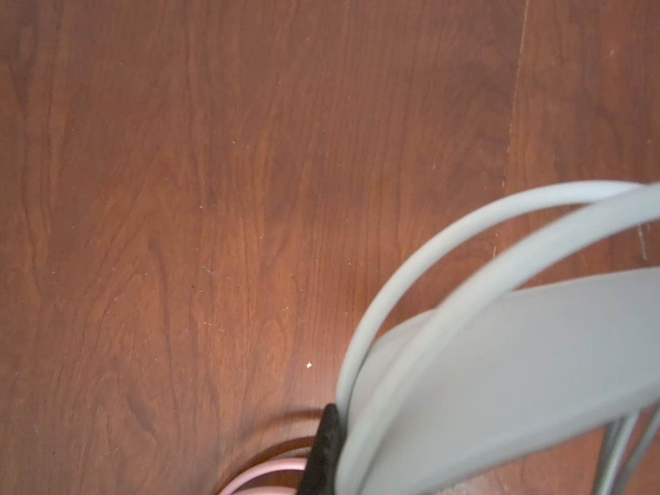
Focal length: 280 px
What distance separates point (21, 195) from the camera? 8.9 in
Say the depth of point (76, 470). 8.3 in
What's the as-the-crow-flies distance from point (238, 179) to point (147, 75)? 4.0 in
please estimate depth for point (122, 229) 8.6 in
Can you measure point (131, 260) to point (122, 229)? 0.9 in
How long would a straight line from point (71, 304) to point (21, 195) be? 3.4 in
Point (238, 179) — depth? 8.4 in
